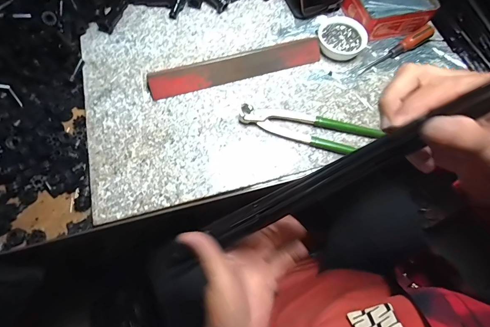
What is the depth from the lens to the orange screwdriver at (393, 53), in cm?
45.2
